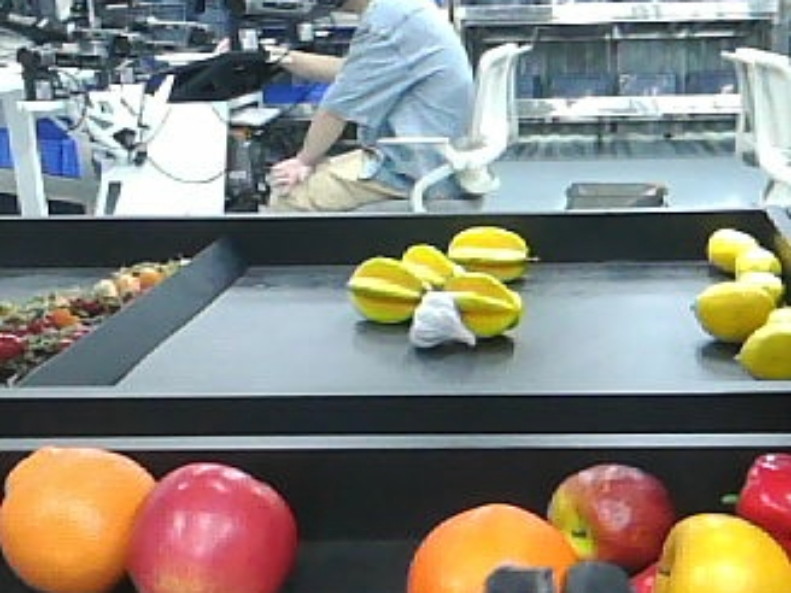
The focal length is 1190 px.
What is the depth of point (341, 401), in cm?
90.5
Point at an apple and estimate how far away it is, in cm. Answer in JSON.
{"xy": [213, 536], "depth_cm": 67.8}
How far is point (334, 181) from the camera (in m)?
3.35
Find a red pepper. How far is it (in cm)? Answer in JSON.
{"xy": [787, 488], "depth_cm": 74.4}
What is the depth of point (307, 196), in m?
3.34
